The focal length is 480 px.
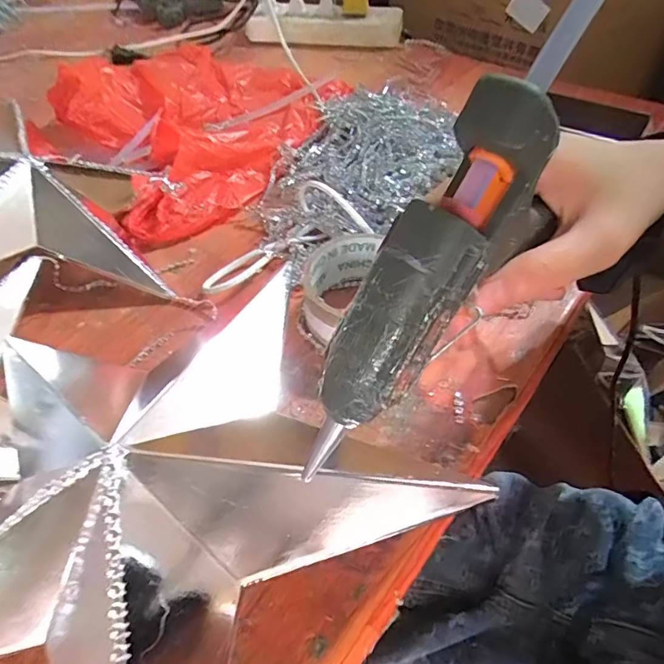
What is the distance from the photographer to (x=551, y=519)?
0.398m

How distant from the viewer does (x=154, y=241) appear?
1.350 ft

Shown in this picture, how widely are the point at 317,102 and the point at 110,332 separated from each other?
1.261ft

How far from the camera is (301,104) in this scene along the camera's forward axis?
57.6 cm

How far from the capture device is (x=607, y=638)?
31.6cm

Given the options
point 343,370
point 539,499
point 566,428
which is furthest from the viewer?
point 566,428

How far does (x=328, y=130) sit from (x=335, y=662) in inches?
18.78

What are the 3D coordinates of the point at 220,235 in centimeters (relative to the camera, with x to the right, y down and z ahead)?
(-9.9, -8.6, 42.7)

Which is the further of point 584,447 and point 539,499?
point 584,447

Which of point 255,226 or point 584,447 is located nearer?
point 255,226

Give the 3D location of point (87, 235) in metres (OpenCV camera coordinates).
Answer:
(-0.184, -0.073, 0.364)

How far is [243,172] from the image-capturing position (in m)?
0.467

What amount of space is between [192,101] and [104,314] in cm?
32.9

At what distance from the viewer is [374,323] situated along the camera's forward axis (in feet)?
0.460

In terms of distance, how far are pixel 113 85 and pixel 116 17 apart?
45.2 centimetres

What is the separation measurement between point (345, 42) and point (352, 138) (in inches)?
14.11

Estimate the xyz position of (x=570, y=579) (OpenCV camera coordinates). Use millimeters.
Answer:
(178, 185, 359)

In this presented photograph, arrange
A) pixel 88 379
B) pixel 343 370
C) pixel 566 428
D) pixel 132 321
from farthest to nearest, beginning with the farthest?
pixel 566 428 > pixel 132 321 > pixel 88 379 > pixel 343 370

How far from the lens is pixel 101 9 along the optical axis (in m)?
0.875

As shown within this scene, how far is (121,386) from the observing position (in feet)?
0.849

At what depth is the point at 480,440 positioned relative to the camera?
286 millimetres

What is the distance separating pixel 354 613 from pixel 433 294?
0.572 feet

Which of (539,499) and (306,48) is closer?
(539,499)
